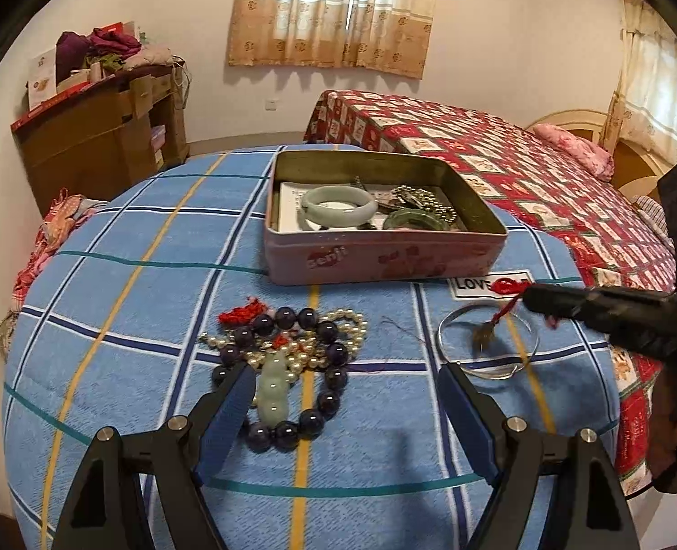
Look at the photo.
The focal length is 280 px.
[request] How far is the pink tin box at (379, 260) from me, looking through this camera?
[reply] The depth is 7.9 in.
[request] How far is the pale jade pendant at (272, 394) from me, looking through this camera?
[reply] The depth is 5.3 in.
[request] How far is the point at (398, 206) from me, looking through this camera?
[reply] The depth is 10.7 in.
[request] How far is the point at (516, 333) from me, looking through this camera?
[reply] The depth is 7.4 in.
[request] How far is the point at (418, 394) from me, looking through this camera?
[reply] The depth is 6.0 in.
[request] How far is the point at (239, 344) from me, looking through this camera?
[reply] The depth is 6.0 in.
